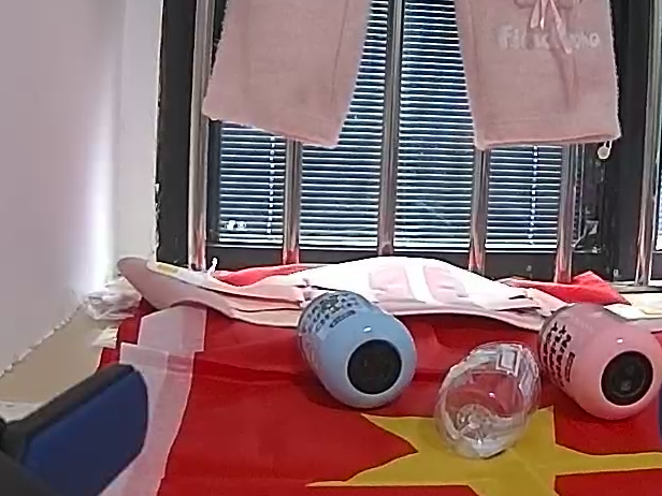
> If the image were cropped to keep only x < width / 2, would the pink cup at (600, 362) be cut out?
Yes.
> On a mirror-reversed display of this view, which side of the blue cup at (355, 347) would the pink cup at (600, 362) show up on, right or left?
Left.
